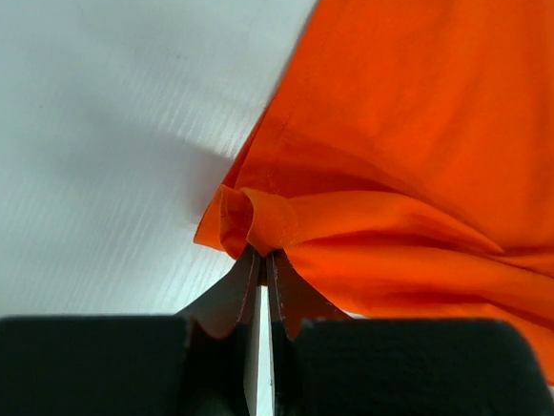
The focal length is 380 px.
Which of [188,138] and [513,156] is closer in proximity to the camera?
[188,138]

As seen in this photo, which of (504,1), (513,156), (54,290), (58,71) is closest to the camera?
(58,71)

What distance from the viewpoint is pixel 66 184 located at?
7.28 inches

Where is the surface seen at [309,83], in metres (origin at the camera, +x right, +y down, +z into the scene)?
(0.018, -0.068, 0.204)

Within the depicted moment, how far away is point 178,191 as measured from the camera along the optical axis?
201 millimetres

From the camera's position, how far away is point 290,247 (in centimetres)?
20.5

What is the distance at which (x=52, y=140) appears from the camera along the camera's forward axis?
0.586ft

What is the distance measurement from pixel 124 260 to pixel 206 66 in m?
0.112

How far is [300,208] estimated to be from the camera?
20.3cm

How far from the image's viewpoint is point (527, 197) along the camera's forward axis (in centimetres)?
26.2

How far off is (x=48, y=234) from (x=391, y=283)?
19.8 centimetres

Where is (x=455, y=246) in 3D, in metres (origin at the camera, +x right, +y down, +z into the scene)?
(0.119, 0.026, 0.251)

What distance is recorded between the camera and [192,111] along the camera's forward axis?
193 mm

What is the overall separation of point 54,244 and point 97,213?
0.027 m

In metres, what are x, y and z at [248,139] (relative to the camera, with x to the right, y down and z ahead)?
(-0.016, -0.037, 0.203)

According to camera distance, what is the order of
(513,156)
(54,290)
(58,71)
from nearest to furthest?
(58,71)
(54,290)
(513,156)

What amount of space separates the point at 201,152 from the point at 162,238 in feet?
0.170

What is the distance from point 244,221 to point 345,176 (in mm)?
79

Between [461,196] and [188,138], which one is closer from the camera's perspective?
[188,138]

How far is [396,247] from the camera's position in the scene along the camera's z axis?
0.766ft

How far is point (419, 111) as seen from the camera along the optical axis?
22.4 centimetres

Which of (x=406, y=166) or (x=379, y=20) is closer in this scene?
(x=379, y=20)

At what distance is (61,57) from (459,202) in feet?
0.800
